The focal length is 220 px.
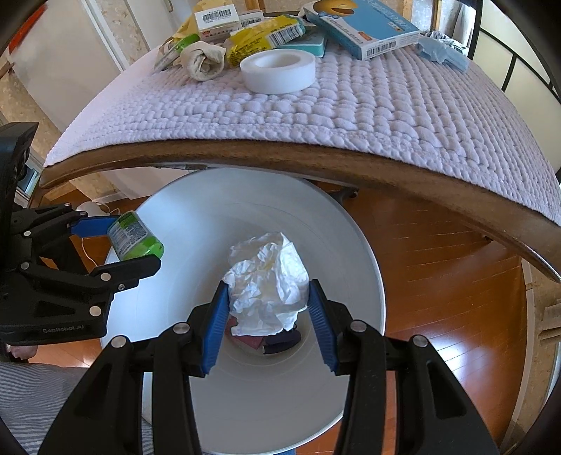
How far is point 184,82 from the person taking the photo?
0.15m

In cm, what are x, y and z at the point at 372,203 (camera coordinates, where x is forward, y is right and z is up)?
(88.2, 45.9, 14.7)

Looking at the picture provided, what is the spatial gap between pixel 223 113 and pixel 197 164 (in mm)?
35

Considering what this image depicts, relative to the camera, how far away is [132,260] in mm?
126

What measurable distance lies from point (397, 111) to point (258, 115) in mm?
79

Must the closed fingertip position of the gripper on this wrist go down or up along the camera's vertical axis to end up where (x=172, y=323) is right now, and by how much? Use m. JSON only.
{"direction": "down", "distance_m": 0.092}

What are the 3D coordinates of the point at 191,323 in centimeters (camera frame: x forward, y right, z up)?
(7.9, -3.2, -3.5)

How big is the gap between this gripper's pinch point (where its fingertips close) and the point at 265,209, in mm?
121

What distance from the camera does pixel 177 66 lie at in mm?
176

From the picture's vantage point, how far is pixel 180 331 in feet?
0.23

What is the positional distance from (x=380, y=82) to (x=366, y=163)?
3.20 inches

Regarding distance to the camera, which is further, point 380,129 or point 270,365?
point 270,365

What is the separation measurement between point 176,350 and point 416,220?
1.02 meters

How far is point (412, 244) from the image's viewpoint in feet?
2.54

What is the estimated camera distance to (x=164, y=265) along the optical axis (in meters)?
0.27

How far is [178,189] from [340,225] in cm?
17.1

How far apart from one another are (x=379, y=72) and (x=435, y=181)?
0.10 m

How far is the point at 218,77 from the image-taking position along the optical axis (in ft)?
0.45

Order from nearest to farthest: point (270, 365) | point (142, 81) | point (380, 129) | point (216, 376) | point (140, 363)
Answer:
point (140, 363), point (380, 129), point (142, 81), point (216, 376), point (270, 365)

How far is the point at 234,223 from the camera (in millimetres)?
266

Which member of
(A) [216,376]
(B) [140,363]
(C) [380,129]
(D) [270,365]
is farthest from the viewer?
(D) [270,365]

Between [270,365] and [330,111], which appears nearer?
[330,111]

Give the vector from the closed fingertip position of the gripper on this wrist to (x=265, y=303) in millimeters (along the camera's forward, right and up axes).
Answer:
(-30, -3, 5)

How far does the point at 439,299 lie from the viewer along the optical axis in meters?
0.67

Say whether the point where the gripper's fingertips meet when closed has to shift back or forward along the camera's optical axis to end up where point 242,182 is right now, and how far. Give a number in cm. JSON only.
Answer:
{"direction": "forward", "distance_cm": 8.7}

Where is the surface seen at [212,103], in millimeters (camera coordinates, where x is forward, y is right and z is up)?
(117, -37, 86)

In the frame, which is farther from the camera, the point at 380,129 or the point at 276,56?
the point at 276,56
